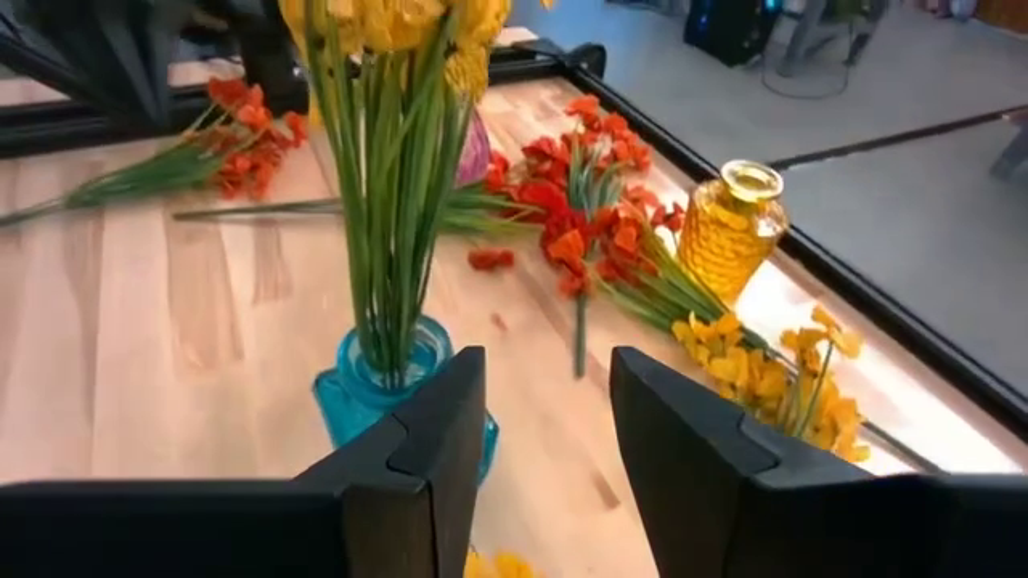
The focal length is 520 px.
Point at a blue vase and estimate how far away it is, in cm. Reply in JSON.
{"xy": [355, 398], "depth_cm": 21.1}
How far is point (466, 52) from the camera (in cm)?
13.9
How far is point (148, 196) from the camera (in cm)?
46.5
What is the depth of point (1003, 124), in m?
2.765
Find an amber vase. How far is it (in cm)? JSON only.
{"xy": [736, 222], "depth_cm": 37.0}
